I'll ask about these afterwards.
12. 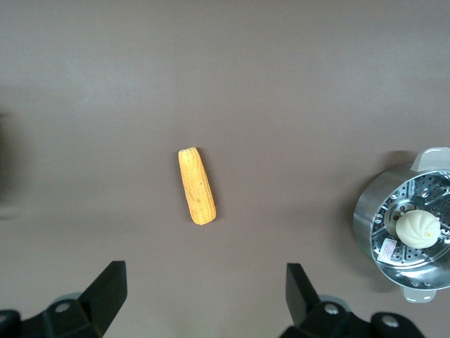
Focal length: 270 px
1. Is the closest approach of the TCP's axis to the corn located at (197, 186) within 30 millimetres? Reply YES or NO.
NO
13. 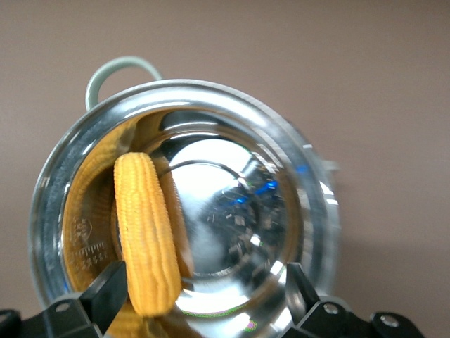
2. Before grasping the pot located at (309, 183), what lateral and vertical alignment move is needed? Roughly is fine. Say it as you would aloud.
seventy-three millimetres to the right; forty-five millimetres up
